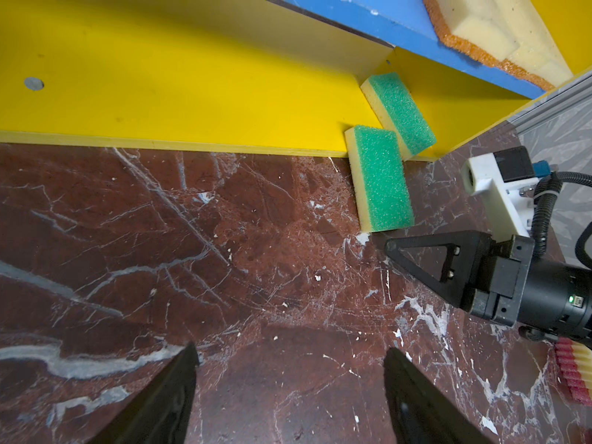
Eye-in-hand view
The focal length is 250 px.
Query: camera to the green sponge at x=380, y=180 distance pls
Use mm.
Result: It's 289 mm away.
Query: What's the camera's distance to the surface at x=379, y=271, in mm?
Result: The camera is 281 mm from the surface at x=379, y=271.
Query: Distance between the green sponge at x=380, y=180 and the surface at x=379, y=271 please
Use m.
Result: My estimate is 0.097 m.
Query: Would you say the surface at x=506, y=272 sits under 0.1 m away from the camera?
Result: nope
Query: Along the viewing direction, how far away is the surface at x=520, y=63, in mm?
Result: Estimated at 226 mm.
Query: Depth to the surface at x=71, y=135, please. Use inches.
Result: It's about 6.6 in away.
